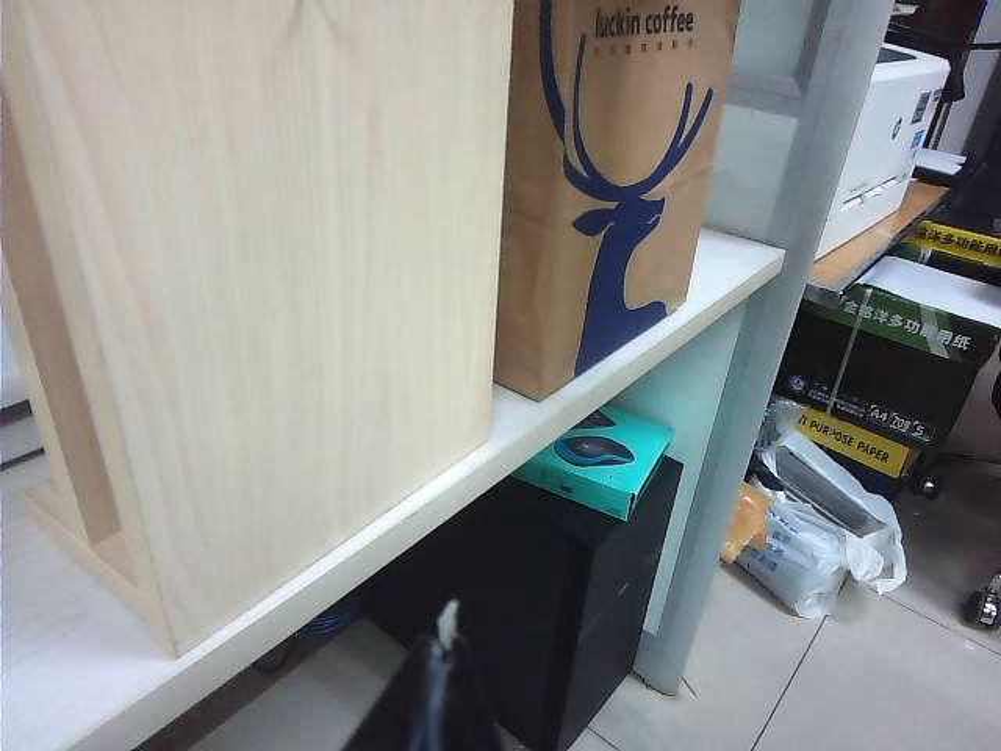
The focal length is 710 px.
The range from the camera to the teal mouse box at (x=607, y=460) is 0.850 m.
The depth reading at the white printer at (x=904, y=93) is 0.868 m.
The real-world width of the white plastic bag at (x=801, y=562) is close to 0.151 m.
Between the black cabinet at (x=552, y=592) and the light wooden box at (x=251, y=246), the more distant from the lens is the black cabinet.
